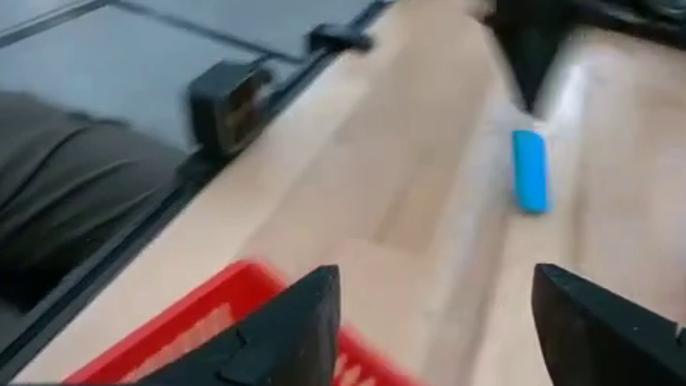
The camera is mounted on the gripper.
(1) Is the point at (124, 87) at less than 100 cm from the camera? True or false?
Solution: False.
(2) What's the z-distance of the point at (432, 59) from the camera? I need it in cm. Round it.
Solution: 47 cm from the camera.
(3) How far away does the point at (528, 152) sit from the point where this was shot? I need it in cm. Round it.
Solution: Depth: 34 cm.
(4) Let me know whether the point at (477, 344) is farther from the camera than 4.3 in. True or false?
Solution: True.
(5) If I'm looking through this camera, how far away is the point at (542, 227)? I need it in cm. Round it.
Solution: Looks like 32 cm.
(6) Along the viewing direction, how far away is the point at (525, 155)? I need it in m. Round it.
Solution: The depth is 0.34 m.
